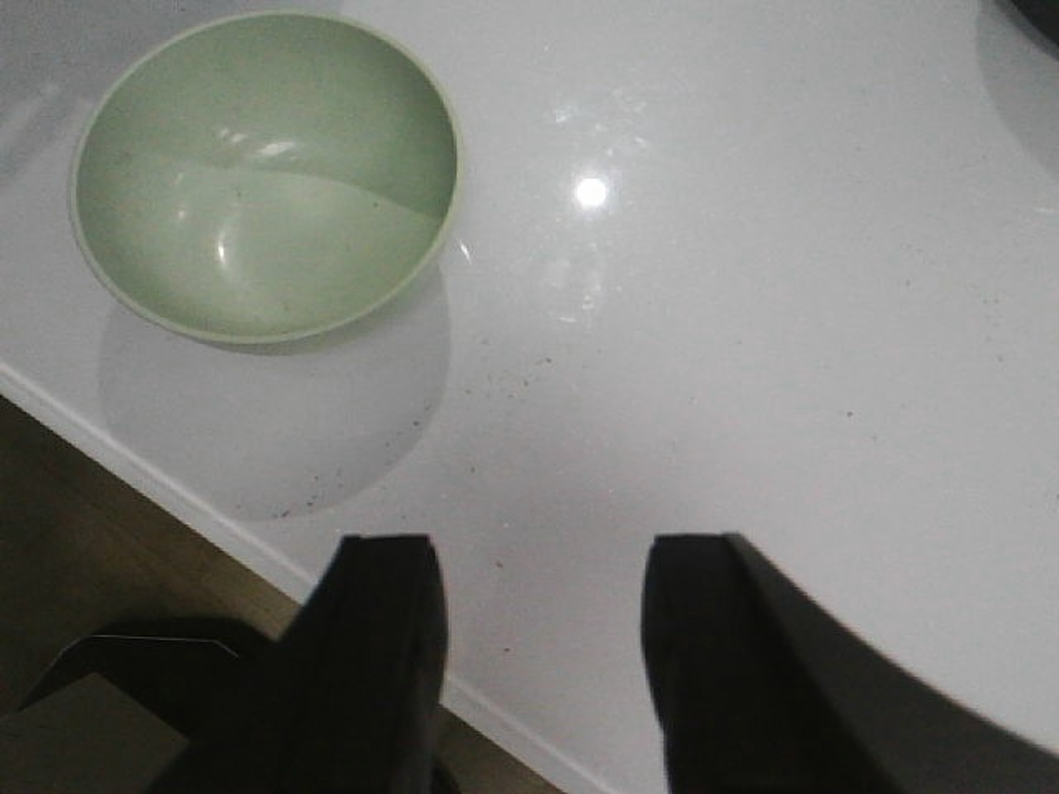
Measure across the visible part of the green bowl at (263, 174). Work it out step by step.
Physical span ≈ 12.8 cm
Edge pixels: (73, 179), (455, 179)
Span in the image = 455 - 73 = 382 px
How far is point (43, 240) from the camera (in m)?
0.34
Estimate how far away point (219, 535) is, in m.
0.30
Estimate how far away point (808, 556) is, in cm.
30.1
